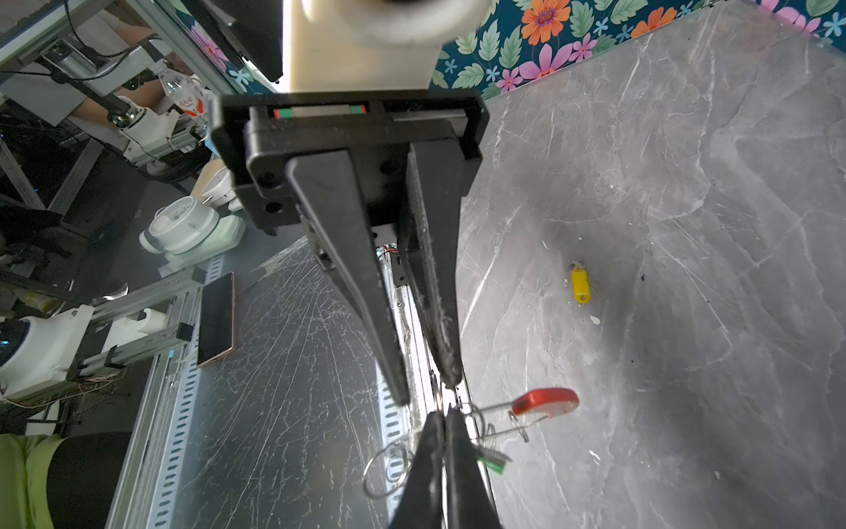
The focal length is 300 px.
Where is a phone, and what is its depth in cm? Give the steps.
Location: (215, 344)
Edge pixels: (215, 359), (219, 277)
Size in pixels = √((219 − 215)² + (359 − 277)²) = 82 px
True size ≈ 15.9 cm
Depth = focal length × true size / size in pixels = 300 × 15.9 / 82 = 58.2 cm
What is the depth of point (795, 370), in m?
0.32
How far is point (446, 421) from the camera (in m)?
0.08
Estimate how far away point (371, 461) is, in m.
0.39
